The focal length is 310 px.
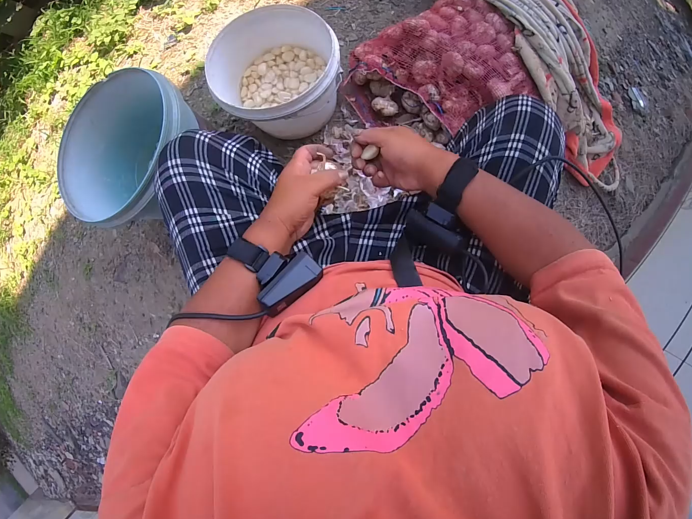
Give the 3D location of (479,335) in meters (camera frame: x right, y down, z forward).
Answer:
(0.087, 0.048, 0.184)

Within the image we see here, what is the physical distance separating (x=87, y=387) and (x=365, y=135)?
1.285m

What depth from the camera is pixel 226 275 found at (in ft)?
0.987

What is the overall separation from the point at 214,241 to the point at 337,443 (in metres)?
0.273

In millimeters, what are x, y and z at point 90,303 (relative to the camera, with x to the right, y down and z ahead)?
(-860, 149, 789)

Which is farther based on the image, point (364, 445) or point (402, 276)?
point (402, 276)

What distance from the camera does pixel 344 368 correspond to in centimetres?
20.5

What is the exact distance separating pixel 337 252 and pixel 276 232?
108 millimetres

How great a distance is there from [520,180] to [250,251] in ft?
1.038

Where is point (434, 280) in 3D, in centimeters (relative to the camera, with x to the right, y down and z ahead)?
(9.2, 2.2, 31.2)

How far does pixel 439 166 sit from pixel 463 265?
11.5 centimetres

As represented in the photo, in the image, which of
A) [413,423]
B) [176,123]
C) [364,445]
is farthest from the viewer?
[176,123]

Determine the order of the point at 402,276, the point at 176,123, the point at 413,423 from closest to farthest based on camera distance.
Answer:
the point at 413,423 → the point at 402,276 → the point at 176,123

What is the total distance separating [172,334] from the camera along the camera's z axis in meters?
0.260

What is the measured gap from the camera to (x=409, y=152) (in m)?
0.324

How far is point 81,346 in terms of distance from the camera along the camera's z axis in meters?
0.806

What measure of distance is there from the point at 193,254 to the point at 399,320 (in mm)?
257

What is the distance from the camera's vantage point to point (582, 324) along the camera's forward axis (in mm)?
194

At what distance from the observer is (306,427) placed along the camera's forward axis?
0.151m

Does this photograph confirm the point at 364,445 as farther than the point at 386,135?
No

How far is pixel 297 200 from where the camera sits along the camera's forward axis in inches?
12.50

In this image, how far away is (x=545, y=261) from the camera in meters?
0.255
